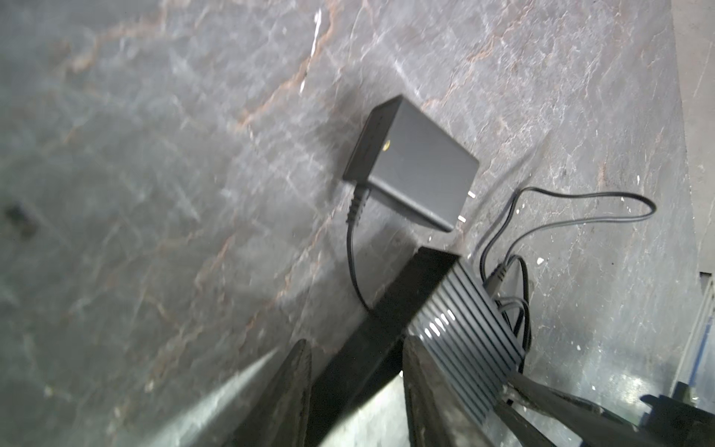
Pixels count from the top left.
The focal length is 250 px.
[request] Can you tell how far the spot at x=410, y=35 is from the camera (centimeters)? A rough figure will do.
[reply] Close to 13 centimeters.
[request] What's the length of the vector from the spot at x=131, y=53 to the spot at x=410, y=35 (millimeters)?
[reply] My estimate is 116 millimeters.
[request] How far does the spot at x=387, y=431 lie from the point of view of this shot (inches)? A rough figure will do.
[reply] The depth is 4 inches.
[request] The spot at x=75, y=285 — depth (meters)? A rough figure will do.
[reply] Around 0.07 meters.
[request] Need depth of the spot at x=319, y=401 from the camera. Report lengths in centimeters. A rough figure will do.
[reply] It's 10 centimeters away.
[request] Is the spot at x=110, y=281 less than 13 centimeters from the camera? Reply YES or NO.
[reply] YES
